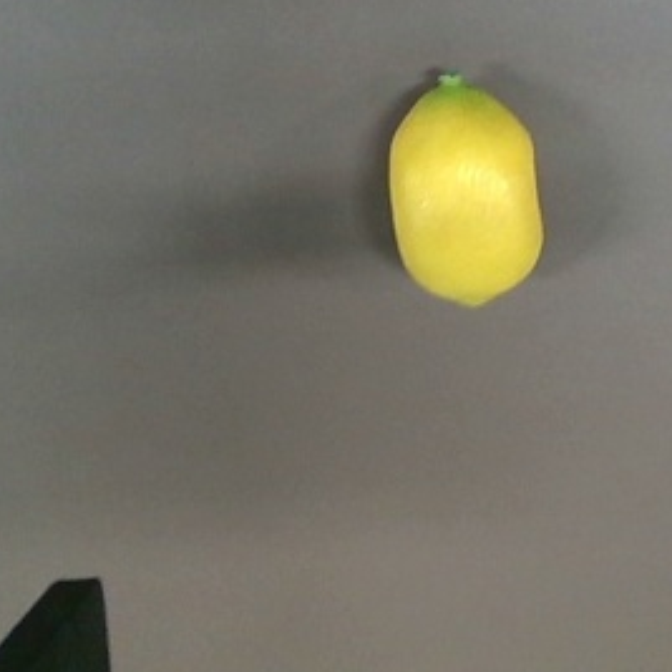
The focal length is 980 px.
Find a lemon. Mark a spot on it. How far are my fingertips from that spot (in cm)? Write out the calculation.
Where the fingertips would meet: pixel (397, 587), depth ~ 16.4 cm
Lemon: pixel (464, 192), depth ~ 36.0 cm
Forward = object depth - fingertip depth = 36.0 - 16.4 = 19.6 cm
Right of the fingertips ~ 1.2 cm
Down from the fingertips ~ -7.5 cm
Straight-line distance = sqrt(forward**2 + right**2 + down**2) = sqrt(19.6**2 + 1.2**2 + (-7.5)**2) = 21.0 cm
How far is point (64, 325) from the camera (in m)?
0.449
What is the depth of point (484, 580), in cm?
49.1
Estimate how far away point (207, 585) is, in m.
0.499
